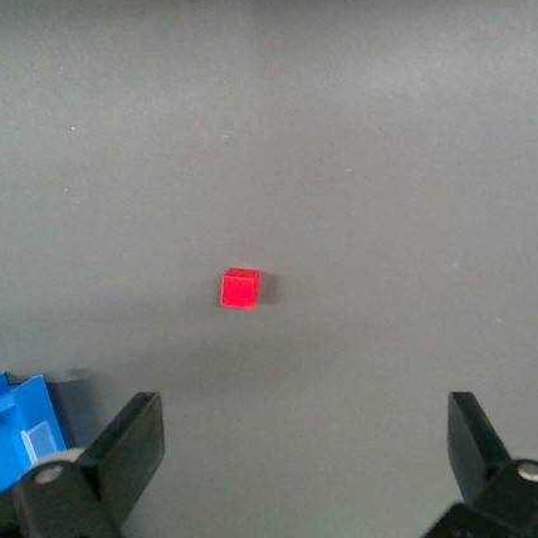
* **the red cube at (x=239, y=283) est. width:** 4cm
